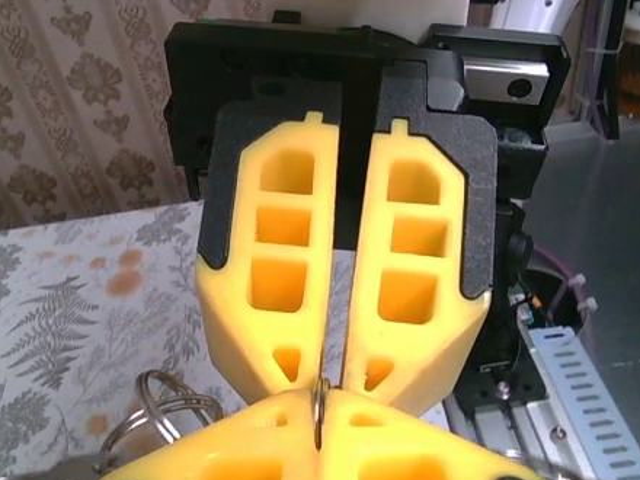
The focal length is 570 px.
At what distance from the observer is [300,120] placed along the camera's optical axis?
0.393ft

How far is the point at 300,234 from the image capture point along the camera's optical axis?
0.115m

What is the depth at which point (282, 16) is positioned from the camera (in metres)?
0.140

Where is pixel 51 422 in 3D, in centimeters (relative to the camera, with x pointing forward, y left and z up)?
(50.8, 24.1, -16.4)

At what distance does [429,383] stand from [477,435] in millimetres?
386

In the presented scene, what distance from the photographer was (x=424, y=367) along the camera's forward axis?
4.01 inches

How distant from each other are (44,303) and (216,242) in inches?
23.39

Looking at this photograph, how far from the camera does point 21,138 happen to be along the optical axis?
2.375 ft

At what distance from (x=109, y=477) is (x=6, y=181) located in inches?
32.09

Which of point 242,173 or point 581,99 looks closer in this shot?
point 242,173

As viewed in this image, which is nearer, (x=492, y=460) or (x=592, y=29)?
(x=492, y=460)

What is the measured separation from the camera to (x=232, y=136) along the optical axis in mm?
118

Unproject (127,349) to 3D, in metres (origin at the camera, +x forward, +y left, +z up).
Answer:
(0.561, 0.191, -0.108)

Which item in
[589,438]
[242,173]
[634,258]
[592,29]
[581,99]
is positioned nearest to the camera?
[242,173]

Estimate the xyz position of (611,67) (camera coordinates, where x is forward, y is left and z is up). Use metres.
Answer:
(0.698, -0.362, 0.214)

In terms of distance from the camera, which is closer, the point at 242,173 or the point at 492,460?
the point at 492,460

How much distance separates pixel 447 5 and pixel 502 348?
411 mm

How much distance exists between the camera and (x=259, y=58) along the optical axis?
130 mm

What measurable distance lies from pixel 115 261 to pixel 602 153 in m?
0.606

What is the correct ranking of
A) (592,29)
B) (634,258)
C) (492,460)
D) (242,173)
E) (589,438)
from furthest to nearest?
(592,29) > (634,258) > (589,438) > (242,173) > (492,460)

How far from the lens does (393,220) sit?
0.111 m

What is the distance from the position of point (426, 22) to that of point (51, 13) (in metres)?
0.622

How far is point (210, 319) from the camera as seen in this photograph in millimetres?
109
